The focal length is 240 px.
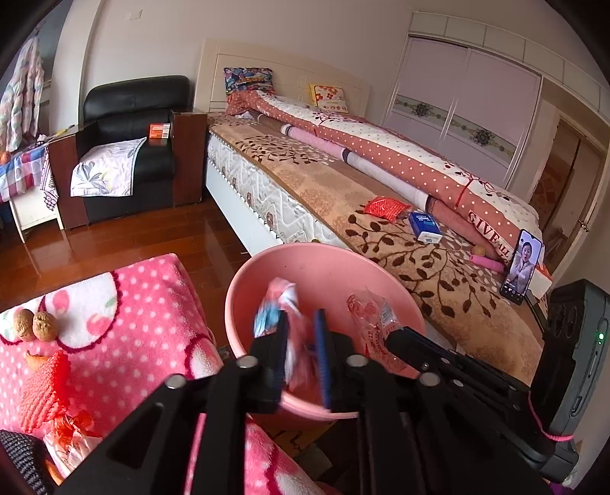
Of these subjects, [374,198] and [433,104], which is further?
[433,104]

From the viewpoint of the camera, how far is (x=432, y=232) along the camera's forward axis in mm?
419

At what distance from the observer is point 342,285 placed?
0.345 m

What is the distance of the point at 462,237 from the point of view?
0.510 metres

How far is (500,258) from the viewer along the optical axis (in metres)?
0.398

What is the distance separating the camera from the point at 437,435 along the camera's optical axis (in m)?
0.041

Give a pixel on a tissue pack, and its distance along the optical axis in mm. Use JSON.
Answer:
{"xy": [425, 227], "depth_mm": 427}

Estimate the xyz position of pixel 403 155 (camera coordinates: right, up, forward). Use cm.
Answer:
(27.1, 27.6, 54.9)

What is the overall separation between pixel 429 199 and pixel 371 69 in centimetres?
240.0

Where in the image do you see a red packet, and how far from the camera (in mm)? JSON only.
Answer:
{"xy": [385, 208], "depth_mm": 464}

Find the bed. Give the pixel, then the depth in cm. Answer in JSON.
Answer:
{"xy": [343, 198], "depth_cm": 52.1}

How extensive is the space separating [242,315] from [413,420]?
20.2 cm

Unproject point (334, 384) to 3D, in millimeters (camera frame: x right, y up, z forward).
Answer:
(10, -42, 70)

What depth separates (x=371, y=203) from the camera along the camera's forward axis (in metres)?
0.488

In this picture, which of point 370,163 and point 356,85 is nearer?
point 370,163

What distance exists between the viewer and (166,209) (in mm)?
1184

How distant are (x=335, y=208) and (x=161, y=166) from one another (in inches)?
39.67

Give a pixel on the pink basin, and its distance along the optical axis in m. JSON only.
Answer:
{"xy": [343, 263], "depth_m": 0.330}

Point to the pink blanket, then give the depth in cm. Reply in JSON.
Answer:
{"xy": [145, 328], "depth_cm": 19.2}

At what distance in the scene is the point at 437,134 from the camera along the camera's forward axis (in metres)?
2.073

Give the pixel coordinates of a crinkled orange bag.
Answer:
(73, 430)

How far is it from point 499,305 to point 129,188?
144.3cm

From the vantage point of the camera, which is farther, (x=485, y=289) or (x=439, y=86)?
(x=439, y=86)
